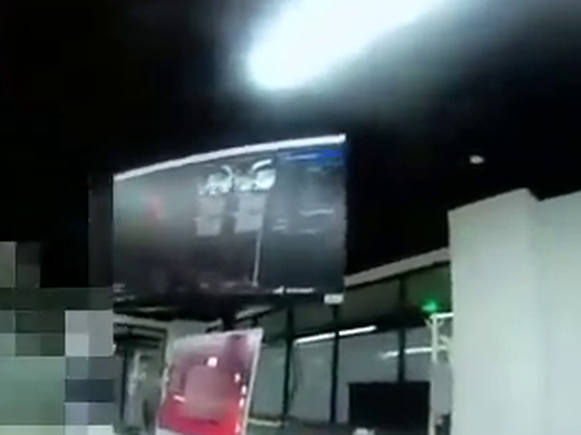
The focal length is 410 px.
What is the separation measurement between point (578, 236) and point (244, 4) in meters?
2.591

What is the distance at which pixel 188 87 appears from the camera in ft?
7.570

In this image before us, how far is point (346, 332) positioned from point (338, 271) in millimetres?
4013

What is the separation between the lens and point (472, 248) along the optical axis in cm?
290.7

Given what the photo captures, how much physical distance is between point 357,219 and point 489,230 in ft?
3.737

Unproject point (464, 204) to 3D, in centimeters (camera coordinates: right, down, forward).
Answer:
(138.5, -16.8, 309.5)

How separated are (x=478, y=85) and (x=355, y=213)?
1.645 m

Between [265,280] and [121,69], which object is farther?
[121,69]

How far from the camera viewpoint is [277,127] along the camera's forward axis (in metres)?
2.609

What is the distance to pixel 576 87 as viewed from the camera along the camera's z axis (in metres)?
1.820

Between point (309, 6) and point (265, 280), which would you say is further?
point (309, 6)

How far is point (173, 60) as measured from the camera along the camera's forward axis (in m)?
2.114

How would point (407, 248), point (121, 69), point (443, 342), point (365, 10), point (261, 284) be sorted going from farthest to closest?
1. point (407, 248)
2. point (443, 342)
3. point (121, 69)
4. point (365, 10)
5. point (261, 284)

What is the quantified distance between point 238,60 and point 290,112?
50.6cm

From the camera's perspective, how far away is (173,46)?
2.031m

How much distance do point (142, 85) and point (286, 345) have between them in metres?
3.802

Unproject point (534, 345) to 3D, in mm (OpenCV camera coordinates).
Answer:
(1608, 763, 2235)

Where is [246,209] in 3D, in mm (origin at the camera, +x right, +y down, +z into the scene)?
(-89, -18, 829)

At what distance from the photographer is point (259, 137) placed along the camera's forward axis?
8.861 feet

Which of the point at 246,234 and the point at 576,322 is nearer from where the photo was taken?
the point at 246,234

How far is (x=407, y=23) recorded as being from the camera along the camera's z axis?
180.3 centimetres

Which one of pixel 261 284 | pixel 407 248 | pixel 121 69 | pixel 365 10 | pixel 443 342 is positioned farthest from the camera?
pixel 407 248

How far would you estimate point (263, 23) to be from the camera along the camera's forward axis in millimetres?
1896
